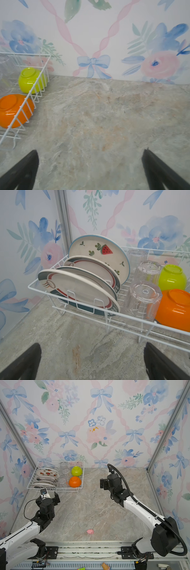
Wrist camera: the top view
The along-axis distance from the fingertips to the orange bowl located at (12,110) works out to 0.212 meters.
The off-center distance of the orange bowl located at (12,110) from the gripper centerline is 0.233 meters left.
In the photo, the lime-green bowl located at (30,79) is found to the left of the gripper.
